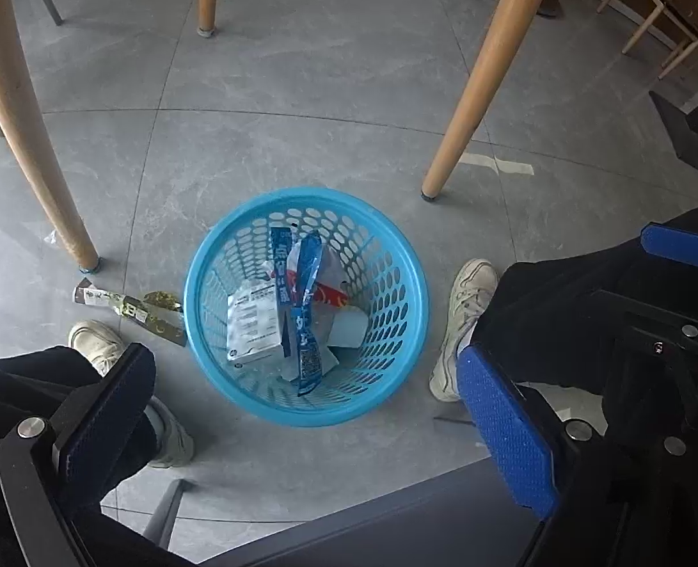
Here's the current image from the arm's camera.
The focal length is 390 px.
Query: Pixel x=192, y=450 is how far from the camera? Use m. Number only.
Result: 0.555
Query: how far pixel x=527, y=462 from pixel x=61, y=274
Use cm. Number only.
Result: 73.7
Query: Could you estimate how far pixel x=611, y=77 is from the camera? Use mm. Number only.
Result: 1228
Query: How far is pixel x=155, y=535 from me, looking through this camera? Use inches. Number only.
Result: 12.9
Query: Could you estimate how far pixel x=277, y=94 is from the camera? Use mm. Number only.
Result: 771
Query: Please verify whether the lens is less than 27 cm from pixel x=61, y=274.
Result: No.
